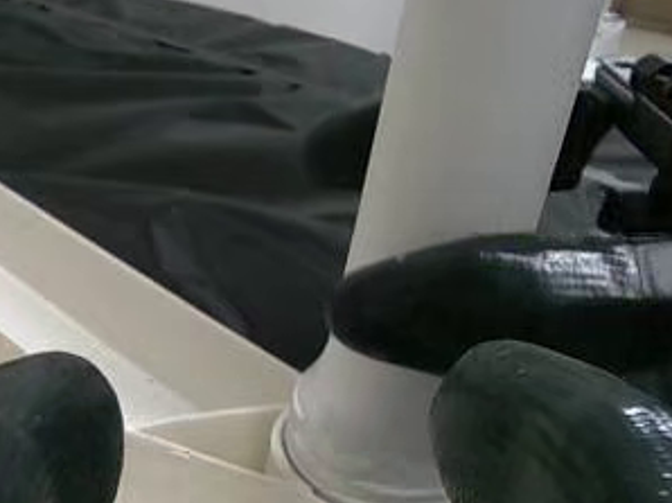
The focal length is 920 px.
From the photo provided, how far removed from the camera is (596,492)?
0.07 meters

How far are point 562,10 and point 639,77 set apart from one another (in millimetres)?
76

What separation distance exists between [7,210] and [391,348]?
0.19 metres

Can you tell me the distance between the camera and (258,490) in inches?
8.70

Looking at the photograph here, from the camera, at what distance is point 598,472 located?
0.07m

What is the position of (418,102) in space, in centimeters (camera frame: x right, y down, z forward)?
(1.5, -2.9, 18.8)

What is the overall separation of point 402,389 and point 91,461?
0.12m

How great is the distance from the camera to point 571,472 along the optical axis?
0.242 feet

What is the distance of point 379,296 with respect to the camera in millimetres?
191

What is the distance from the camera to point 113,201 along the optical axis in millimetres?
423

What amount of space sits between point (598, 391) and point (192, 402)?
0.21 m

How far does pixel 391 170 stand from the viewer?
0.20 m

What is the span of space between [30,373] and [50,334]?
0.22 m

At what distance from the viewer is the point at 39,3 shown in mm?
665

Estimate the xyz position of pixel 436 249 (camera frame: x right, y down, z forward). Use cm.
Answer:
(2.0, 0.0, 19.1)

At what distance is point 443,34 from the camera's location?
0.599 feet

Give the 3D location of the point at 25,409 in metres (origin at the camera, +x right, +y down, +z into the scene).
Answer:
(-0.028, 0.014, 0.078)

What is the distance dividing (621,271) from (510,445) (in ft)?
0.37
